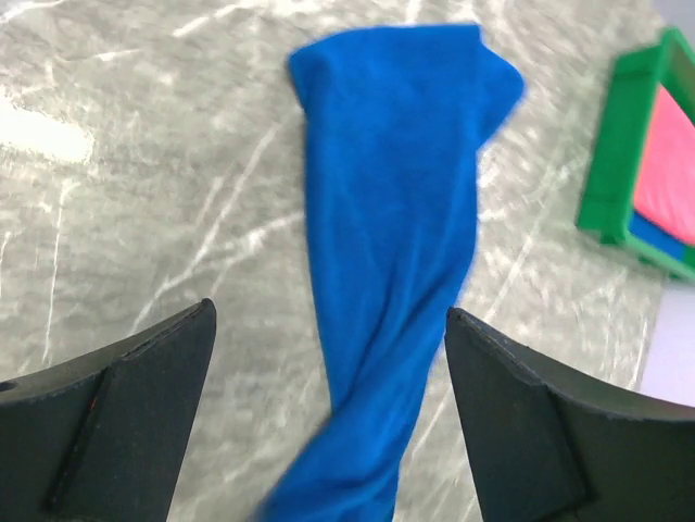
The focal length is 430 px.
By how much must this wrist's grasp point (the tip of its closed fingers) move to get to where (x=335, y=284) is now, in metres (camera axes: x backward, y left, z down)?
(-0.177, 0.002, -0.002)

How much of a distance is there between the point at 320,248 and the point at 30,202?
0.577 ft

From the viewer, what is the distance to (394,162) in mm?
346

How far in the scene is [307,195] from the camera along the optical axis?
30.6 cm

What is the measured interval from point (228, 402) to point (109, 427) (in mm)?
222

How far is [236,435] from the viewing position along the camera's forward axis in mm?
301

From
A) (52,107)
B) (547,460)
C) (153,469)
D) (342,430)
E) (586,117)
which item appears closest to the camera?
(547,460)

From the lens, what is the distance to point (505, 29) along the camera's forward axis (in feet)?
1.32

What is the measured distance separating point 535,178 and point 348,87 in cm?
25.4

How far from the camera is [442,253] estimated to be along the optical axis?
374 mm

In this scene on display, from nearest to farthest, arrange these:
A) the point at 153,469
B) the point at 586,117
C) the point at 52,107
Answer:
the point at 153,469
the point at 52,107
the point at 586,117

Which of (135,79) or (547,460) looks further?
(135,79)

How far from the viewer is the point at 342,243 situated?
1.073 feet

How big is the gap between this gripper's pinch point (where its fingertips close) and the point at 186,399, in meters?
0.05

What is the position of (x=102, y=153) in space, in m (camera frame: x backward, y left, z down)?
(-0.234, 0.135, -0.061)

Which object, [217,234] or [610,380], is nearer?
[217,234]

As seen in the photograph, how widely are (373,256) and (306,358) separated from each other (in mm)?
96

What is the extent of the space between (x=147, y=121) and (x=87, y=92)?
0.03m

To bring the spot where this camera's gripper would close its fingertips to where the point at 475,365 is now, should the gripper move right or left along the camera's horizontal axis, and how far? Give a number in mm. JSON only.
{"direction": "right", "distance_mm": 41}

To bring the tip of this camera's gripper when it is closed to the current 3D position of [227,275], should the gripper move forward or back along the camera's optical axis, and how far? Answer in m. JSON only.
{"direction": "forward", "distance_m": 0.133}

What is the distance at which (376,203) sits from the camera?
341mm

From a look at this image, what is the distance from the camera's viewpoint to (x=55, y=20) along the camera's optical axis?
0.21 metres

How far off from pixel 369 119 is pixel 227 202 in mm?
130

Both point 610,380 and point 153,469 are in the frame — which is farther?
point 610,380

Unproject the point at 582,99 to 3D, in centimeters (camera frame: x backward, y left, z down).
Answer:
(-49.0, -27.6, -19.1)

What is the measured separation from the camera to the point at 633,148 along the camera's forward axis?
0.47m

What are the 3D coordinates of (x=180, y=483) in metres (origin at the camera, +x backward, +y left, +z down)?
(-0.283, 0.111, 0.147)
